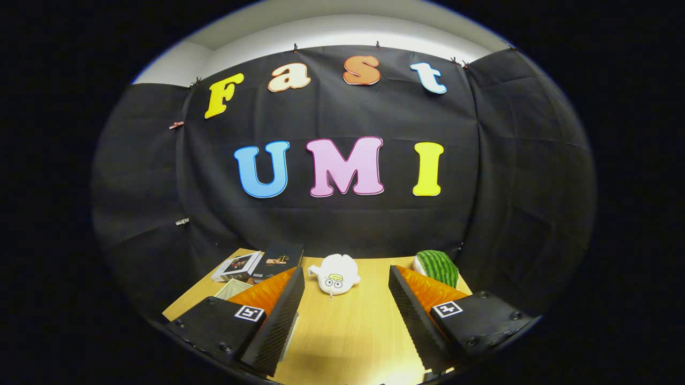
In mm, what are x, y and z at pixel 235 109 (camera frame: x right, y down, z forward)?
(-629, -576, 709)

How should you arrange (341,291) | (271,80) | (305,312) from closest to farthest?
(305,312)
(341,291)
(271,80)

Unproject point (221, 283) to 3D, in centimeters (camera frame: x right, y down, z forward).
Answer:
(-55.7, 42.8, 53.5)

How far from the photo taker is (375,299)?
1.679ft

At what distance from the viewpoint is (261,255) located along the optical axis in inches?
26.81

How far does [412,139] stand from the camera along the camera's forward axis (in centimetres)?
77.9

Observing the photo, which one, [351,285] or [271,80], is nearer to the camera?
[351,285]

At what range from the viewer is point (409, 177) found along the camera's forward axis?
0.83 meters

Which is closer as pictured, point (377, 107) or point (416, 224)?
point (377, 107)

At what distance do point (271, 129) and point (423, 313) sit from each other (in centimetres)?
93.5

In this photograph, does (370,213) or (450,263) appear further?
(370,213)

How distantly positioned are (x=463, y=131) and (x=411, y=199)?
1.833ft

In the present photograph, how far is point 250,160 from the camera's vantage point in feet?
2.61

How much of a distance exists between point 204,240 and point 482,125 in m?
1.88

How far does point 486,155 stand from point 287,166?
3.559 feet

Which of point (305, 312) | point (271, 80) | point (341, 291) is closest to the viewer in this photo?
point (305, 312)

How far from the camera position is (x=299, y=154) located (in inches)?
31.35

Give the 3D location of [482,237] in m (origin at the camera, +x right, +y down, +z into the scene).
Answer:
(0.787, 0.252, 0.773)

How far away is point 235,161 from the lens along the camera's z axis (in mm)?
794

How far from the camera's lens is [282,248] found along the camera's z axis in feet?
2.31

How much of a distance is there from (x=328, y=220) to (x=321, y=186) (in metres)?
0.20

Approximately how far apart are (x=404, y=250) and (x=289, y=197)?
72.2 cm

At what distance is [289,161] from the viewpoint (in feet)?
2.63
